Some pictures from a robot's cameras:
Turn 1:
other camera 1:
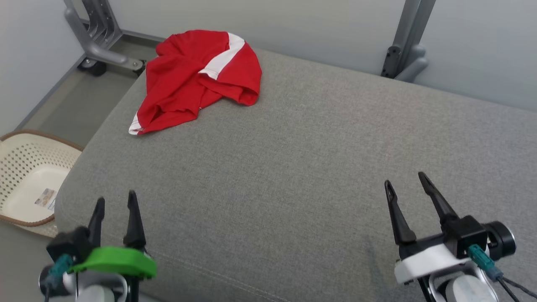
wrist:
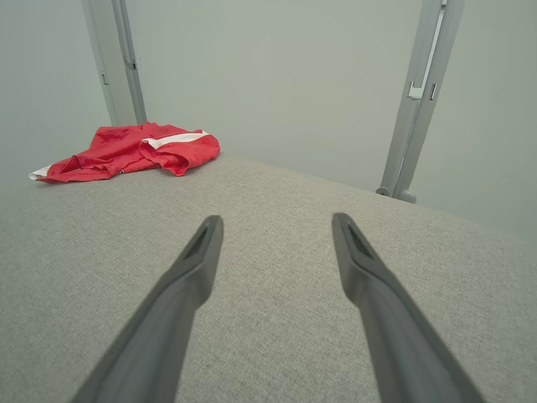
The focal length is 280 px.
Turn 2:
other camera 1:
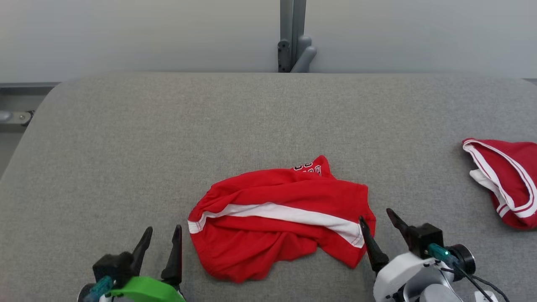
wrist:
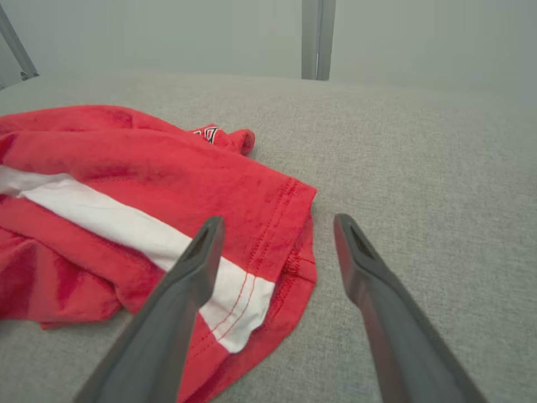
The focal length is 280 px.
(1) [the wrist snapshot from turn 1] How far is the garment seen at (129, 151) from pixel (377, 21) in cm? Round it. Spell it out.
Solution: fifty-nine centimetres
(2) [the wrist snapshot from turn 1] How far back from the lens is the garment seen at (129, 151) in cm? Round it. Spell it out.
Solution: fifty-three centimetres
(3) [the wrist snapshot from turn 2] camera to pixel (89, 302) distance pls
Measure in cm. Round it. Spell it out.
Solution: fourteen centimetres
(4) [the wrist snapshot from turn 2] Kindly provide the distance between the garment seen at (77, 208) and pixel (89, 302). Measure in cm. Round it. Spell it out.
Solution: five centimetres
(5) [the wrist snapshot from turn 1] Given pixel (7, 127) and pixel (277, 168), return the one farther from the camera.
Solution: pixel (7, 127)
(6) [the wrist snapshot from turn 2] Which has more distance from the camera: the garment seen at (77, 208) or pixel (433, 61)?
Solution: pixel (433, 61)
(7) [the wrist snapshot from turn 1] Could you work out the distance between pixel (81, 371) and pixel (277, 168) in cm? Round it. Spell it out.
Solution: thirty-nine centimetres
